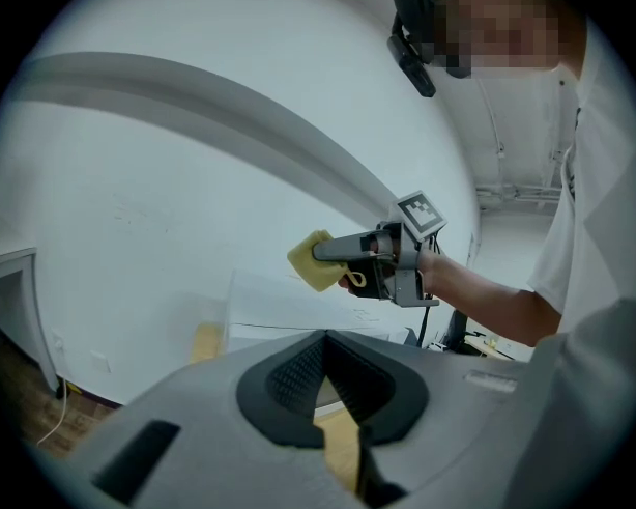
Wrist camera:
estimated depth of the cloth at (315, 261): 8.5 in
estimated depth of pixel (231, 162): 18.2 in
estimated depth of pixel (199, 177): 16.6 in
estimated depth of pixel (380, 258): 7.7 in
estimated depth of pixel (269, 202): 21.8 in
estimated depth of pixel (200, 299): 18.6 in
